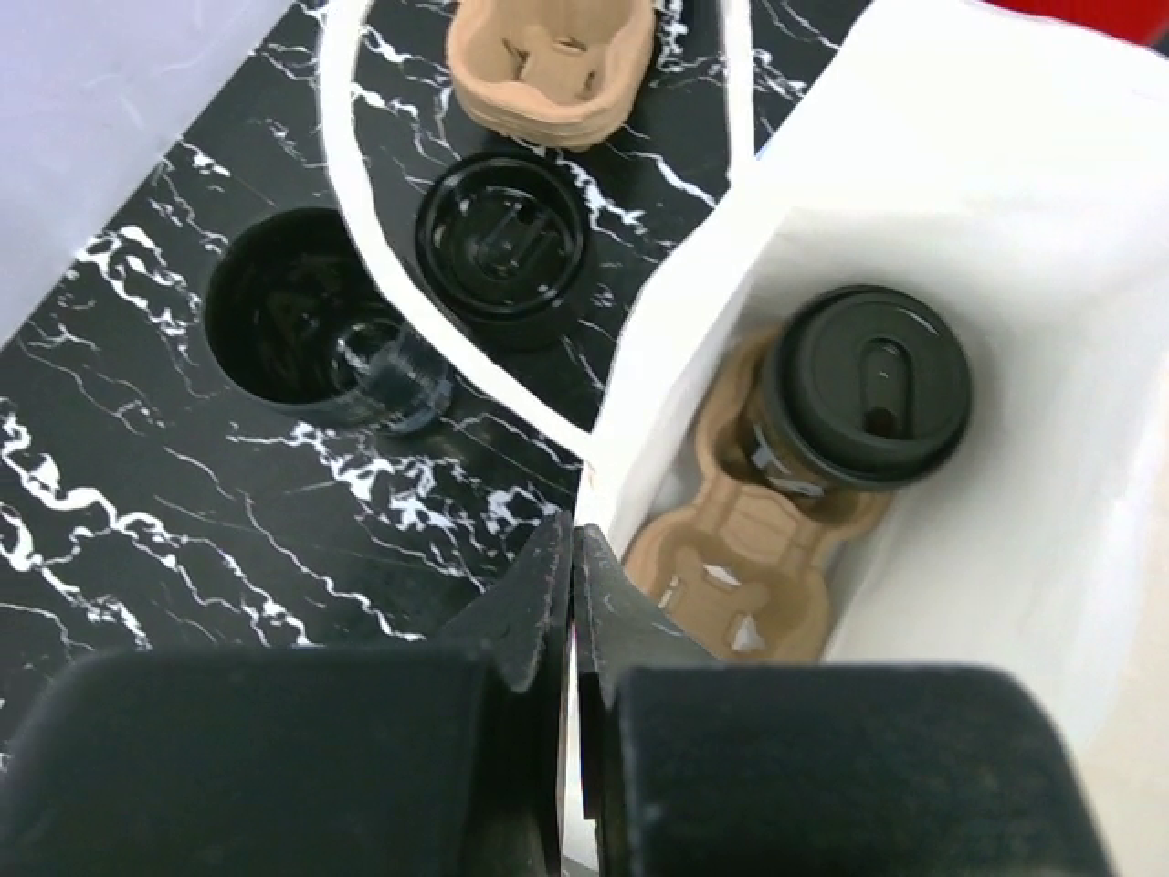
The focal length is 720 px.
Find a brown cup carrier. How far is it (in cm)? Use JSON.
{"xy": [545, 72], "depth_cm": 42.5}
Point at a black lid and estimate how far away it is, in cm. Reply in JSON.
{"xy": [866, 375], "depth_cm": 26.2}
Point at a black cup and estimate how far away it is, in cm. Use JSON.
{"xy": [302, 329], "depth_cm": 35.9}
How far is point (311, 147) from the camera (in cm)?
45.5
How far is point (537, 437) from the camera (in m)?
0.421
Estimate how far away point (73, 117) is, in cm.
39.8
